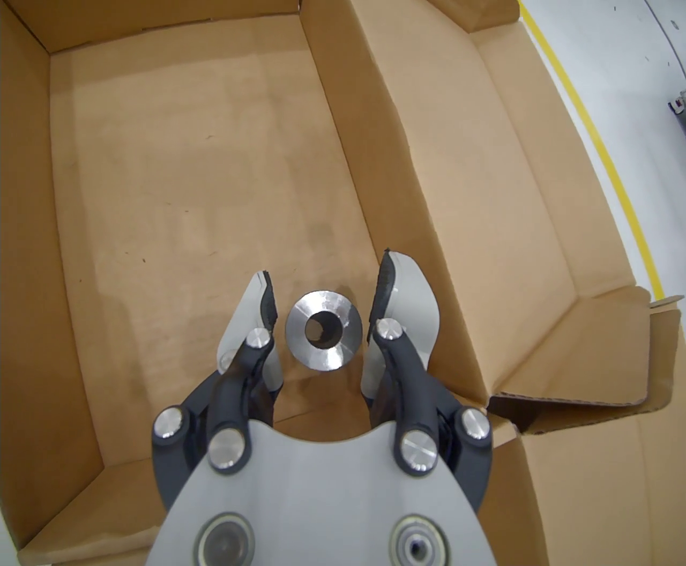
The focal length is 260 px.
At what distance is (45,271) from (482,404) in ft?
0.817

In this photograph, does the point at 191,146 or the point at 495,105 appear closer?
the point at 191,146

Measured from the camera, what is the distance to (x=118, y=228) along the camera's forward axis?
6.51 inches

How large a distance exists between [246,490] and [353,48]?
208 mm

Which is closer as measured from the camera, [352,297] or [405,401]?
[405,401]

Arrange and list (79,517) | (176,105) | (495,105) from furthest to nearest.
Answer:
(495,105)
(176,105)
(79,517)

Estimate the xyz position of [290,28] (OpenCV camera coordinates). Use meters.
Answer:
(-0.033, -0.205, 0.205)

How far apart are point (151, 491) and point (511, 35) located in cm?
48.5

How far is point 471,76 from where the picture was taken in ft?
0.704

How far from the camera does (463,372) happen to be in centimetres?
12.7

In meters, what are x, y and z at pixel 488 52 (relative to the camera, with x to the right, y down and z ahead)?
(0.172, -0.238, 0.256)

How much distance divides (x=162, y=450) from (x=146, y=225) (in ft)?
0.500

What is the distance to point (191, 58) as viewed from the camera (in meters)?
0.189

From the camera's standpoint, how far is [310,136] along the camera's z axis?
0.194 meters

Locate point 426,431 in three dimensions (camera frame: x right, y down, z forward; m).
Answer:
(0.023, 0.039, 0.060)

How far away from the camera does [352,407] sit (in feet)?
0.534

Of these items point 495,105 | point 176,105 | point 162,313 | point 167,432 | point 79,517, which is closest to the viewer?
point 167,432

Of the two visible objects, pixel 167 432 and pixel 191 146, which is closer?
pixel 167 432

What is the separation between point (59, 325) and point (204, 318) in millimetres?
81

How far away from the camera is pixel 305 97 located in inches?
7.78

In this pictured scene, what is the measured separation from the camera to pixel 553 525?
11.2 cm

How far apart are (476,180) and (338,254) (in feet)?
0.336

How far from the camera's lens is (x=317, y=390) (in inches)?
6.67
